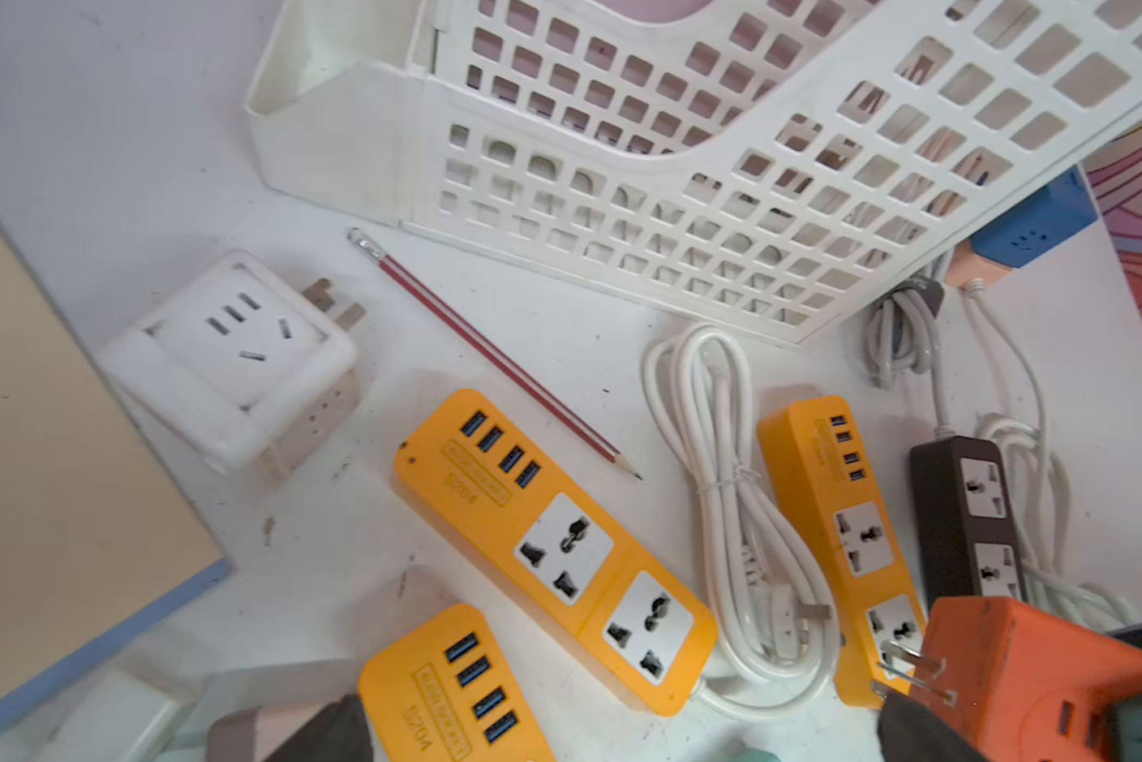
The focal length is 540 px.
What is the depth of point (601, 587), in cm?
23.6
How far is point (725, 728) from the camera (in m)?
0.269
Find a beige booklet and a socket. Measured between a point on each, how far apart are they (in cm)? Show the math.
Beige booklet: pixel (23, 540), depth ≈ 19.0 cm
Socket: pixel (477, 476), depth ≈ 23.0 cm
Gap across the image ≈ 15.0 cm
Depth gap = 23.0 − 19.0 = 4.0 cm
Total distance = √(gap across the image² + depth gap²) = √(15.0² + 4.0²) = 15.5 cm
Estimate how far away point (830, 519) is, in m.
0.297
